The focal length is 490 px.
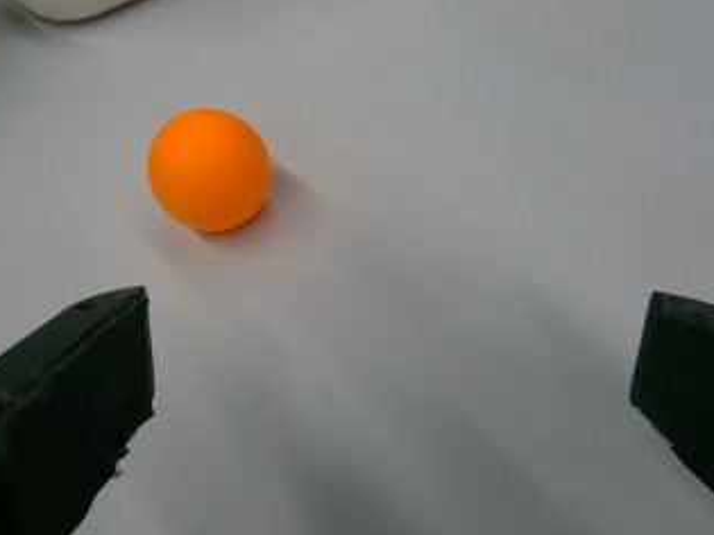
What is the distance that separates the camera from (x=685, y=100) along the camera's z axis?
19.5 centimetres

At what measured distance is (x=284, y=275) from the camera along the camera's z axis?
15.9 centimetres

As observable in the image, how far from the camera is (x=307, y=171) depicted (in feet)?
0.612

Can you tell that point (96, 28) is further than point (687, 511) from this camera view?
Yes

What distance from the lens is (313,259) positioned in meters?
0.163

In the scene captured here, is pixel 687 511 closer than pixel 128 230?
Yes

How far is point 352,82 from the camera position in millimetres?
216

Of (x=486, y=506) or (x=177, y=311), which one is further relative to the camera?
(x=177, y=311)

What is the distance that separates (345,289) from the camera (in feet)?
0.510

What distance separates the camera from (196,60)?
0.234 metres

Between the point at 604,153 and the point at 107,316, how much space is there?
0.582 feet

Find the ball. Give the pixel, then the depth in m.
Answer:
[209, 168], 0.146 m

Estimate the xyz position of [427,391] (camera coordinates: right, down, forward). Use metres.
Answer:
(0.019, 0.034, 0.135)

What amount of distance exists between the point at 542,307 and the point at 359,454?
0.226 ft

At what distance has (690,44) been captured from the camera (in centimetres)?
21.6

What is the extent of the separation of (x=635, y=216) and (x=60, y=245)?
0.199 meters

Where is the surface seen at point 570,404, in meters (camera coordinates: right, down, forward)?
(0.056, 0.036, 0.131)

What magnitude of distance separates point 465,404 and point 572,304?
46 millimetres
